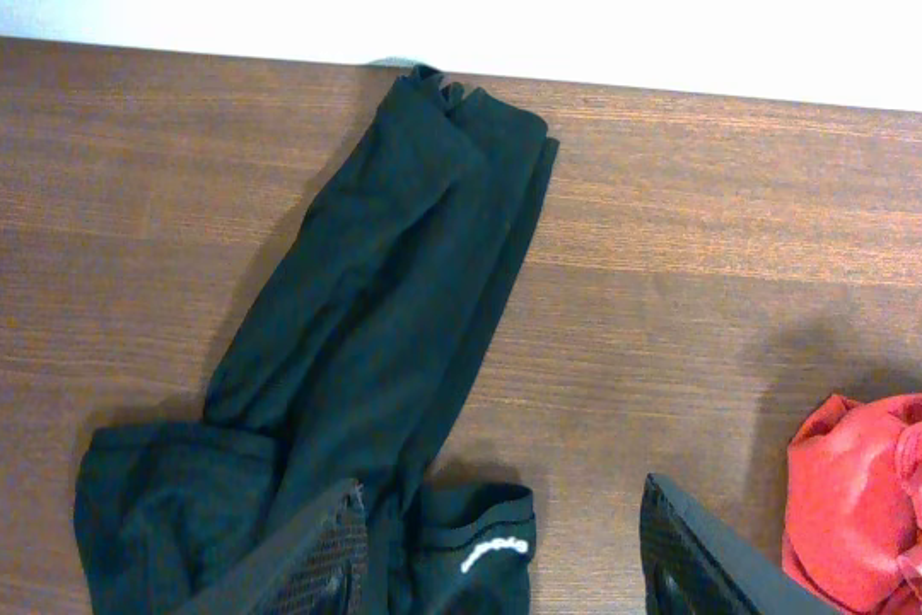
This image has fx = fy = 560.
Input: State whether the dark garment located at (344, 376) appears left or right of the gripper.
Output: Left.
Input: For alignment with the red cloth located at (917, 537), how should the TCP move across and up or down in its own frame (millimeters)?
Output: 251mm to the right / 200mm down.
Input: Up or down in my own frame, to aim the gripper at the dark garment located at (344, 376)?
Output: Down.
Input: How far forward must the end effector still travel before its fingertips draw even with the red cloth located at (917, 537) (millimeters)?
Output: 169mm.
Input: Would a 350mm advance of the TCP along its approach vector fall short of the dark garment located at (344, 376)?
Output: No.
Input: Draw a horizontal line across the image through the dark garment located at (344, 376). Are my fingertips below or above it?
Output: Below.
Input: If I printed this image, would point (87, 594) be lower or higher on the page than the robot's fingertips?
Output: Lower.
